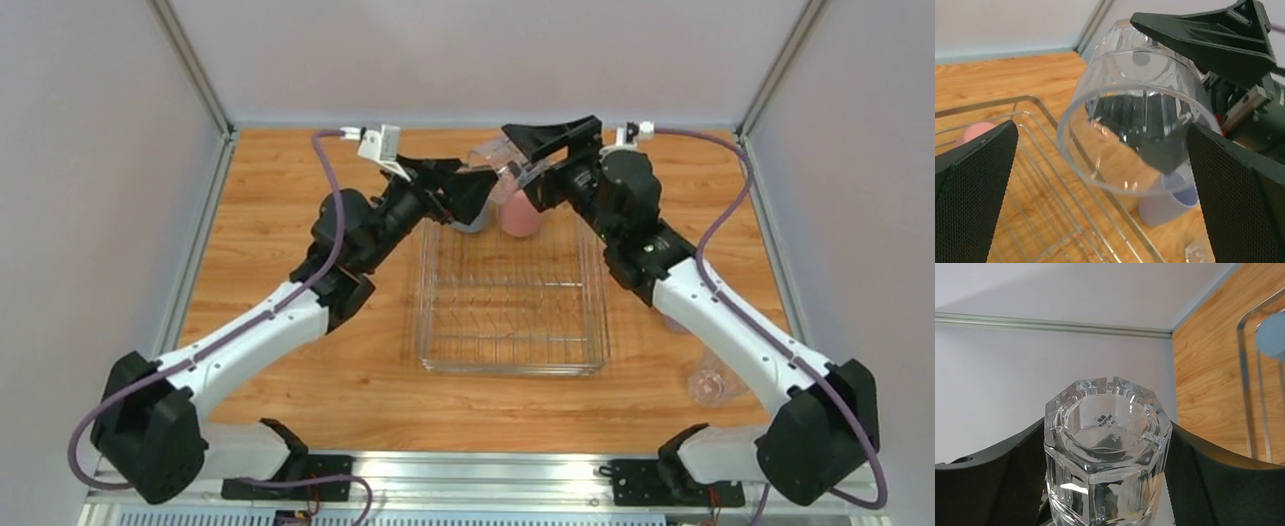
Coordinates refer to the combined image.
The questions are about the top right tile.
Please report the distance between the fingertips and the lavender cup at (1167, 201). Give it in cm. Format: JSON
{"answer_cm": 41.5}
